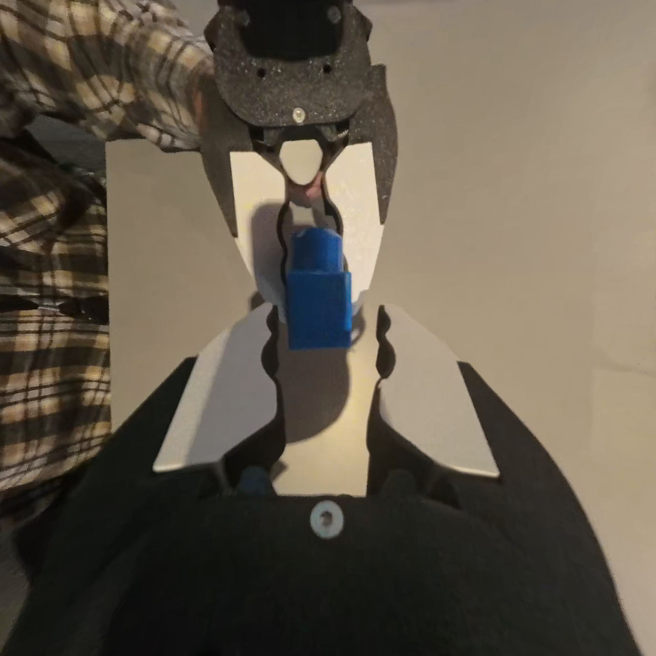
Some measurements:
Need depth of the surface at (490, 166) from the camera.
Looking through the camera, the surface at (490, 166) is about 0.28 m away.

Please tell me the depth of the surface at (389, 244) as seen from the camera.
The camera is separated from the surface at (389, 244) by 0.28 m.

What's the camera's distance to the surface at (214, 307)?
The distance between the camera and the surface at (214, 307) comes out to 0.28 m.

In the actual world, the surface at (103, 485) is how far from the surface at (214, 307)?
The direct distance between the surface at (103, 485) and the surface at (214, 307) works out to 0.24 m.

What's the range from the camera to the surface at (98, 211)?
From the lens, the surface at (98, 211) is about 0.35 m away.

